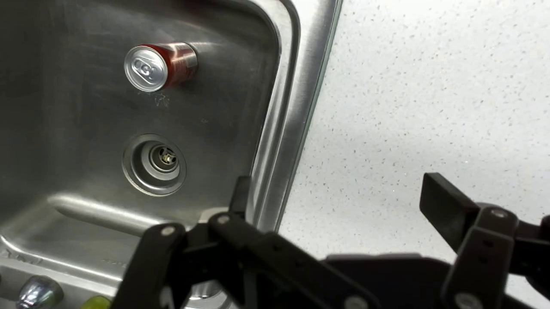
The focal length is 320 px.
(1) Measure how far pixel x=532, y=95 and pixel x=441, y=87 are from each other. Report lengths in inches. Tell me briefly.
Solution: About 3.6 inches.
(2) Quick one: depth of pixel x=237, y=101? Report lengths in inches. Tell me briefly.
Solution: About 18.7 inches from the camera.
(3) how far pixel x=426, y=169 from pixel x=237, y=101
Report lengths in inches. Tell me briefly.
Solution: Somewhere around 10.8 inches.
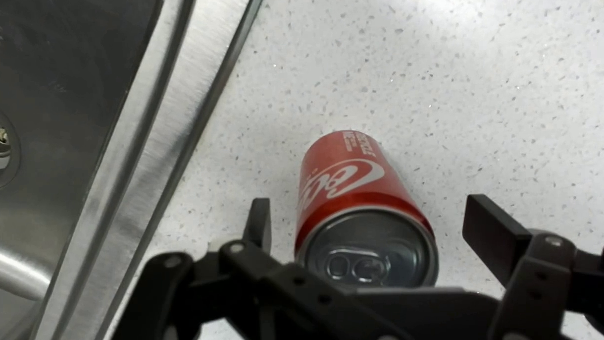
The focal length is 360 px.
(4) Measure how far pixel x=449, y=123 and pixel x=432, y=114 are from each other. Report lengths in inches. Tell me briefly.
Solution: About 0.5 inches.
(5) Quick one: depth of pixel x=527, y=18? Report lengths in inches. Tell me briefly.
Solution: About 8.2 inches from the camera.
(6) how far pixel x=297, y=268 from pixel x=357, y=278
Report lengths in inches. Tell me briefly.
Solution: Somewhere around 2.3 inches.
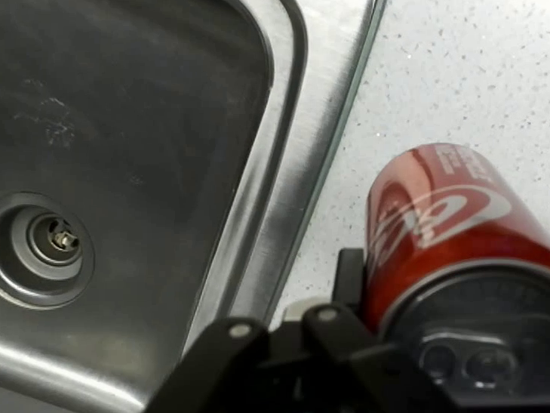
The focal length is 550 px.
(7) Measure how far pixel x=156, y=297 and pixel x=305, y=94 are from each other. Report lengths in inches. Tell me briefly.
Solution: About 10.9 inches.
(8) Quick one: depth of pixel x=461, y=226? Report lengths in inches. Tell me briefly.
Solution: About 5.4 inches from the camera.
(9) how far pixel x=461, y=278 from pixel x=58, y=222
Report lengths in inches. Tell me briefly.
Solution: Somewhere around 19.0 inches.
